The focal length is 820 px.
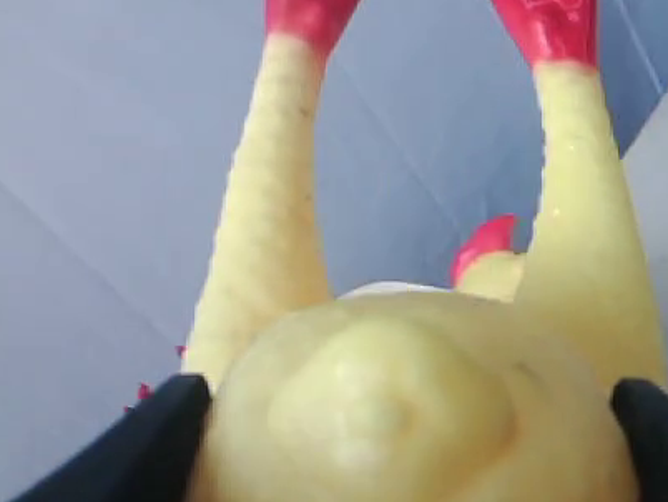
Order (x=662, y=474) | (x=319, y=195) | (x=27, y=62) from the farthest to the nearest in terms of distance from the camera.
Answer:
(x=319, y=195) > (x=27, y=62) > (x=662, y=474)

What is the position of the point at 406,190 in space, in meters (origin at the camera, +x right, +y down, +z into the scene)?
(0.064, -0.054, 0.718)

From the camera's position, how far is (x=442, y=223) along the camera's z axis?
2.447 feet

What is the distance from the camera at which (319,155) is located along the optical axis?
26.17 inches

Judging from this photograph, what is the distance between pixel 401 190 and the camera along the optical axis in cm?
71.5

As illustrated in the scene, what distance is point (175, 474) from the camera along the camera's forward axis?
0.102 metres

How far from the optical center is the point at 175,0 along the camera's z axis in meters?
0.585

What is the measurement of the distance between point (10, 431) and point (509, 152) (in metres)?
0.487

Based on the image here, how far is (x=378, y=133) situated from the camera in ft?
2.277

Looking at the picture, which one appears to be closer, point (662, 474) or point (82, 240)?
point (662, 474)

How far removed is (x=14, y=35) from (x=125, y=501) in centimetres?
50.6

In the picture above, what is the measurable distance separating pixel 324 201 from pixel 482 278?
307mm

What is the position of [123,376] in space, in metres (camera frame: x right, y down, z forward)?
(-0.147, 0.088, 0.600)

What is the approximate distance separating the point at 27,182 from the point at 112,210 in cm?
5.7

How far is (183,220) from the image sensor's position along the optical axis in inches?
23.96

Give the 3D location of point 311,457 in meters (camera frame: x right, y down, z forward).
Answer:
(-0.002, 0.023, 0.092)

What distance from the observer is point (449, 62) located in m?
0.728

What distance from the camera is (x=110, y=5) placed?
56.2 cm

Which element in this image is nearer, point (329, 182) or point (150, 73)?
point (150, 73)

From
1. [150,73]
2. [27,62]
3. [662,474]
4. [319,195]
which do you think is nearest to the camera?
[662,474]

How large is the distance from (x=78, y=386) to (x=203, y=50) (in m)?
0.251

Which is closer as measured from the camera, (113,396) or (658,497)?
(658,497)

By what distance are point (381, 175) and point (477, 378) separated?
2.001 feet
